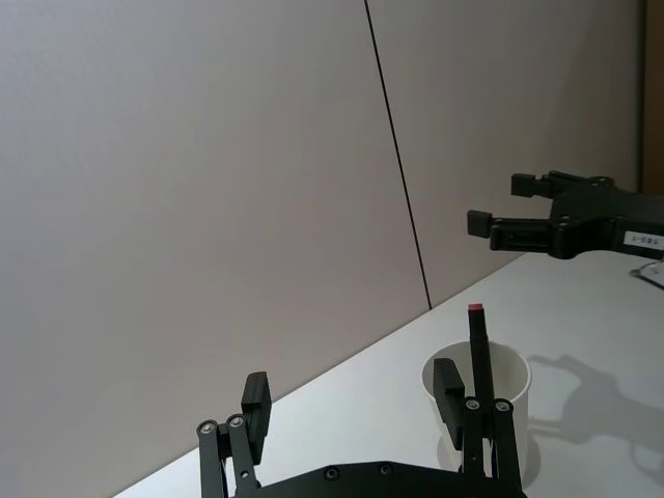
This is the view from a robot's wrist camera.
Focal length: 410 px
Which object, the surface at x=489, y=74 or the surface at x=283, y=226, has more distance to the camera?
The surface at x=489, y=74.
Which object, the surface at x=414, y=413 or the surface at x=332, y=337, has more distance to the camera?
The surface at x=332, y=337.
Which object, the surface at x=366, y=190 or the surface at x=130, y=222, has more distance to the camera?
The surface at x=366, y=190.
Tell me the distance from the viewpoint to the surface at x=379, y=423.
45.6cm.
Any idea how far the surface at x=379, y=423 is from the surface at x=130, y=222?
34.2cm.
